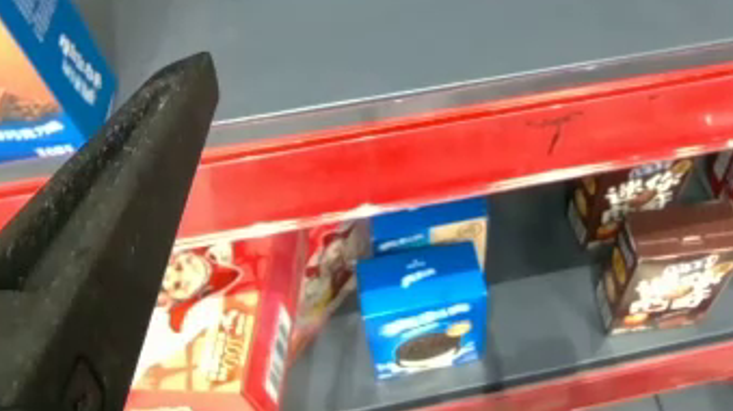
### Do you know how wide the blue biscuit box near (422,290) is?
A. 0.094 metres
B. 0.249 metres
C. 0.153 metres
A

### What depth would a depth sensor at the camera report for the blue biscuit box near (422,290)?
A. 0.541 metres
B. 3.576 metres
C. 1.906 metres
D. 1.016 metres
A

